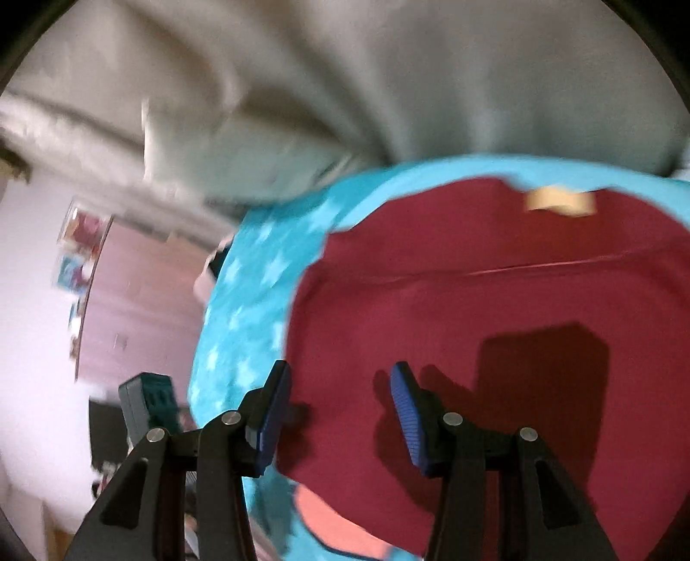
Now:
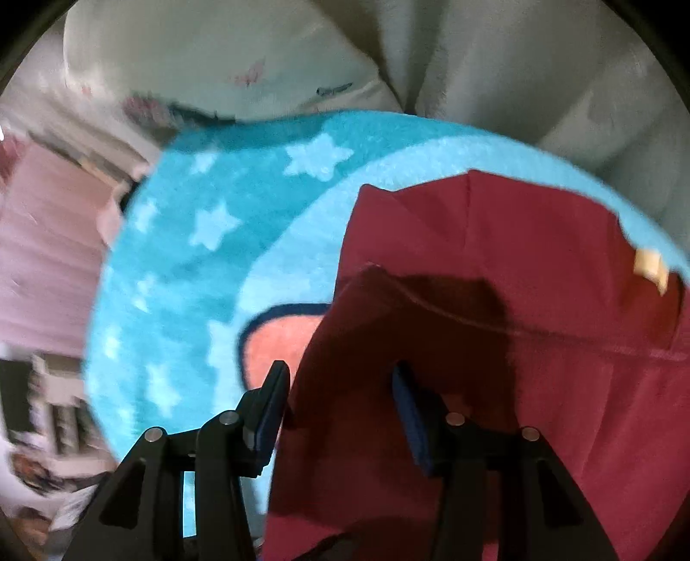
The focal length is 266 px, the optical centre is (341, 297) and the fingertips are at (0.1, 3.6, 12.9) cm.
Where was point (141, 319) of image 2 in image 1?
[232, 335]
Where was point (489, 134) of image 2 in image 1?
[421, 163]
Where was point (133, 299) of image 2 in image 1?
[227, 323]
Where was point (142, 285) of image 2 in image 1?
[233, 313]
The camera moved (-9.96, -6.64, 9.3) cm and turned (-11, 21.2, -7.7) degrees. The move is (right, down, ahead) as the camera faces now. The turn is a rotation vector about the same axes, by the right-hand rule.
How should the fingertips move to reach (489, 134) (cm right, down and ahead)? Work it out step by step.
Same point in image 1: (421, 163)
Lens distortion: too large to triangulate
Depth ≈ 15.1 cm
Right of the camera ≈ 11.3 cm
Down from the camera ≈ -12.4 cm
Offset = (right, down, depth) - fingertips = (11.3, -12.4, 15.1) - (0.1, 3.6, 12.9) = (11.2, -16.0, 2.2) cm
Between the fingers? no
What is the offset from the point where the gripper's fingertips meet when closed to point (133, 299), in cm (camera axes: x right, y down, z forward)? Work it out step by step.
Same point in image 1: (227, 323)
Lens distortion: large, but it mostly cancels out here
With the camera's turn undone = (227, 323) rotated by (11, -21.2, 7.7) degrees = (80, 243)
Parallax in y = 243 - 299 = -56 px
Pixels from centre = 243 - 297 = -54 px
Depth = (focal length * move down - pixels from centre * move ahead) / parallax = (266 * (-6.64) - (-54) * 9.3) / (-56) = (-1766.24 - (-502.2)) / (-56) = -1264.04 / (-56) = 22.6 cm
Right of the camera ≈ -22.9 cm
Down from the camera ≈ 0.2 cm
Offset = (right, down, depth) - fingertips = (-22.9, 0.2, 22.6) - (0.1, 3.6, 12.9) = (-23.0, -3.4, 9.7) cm
Between the fingers? no
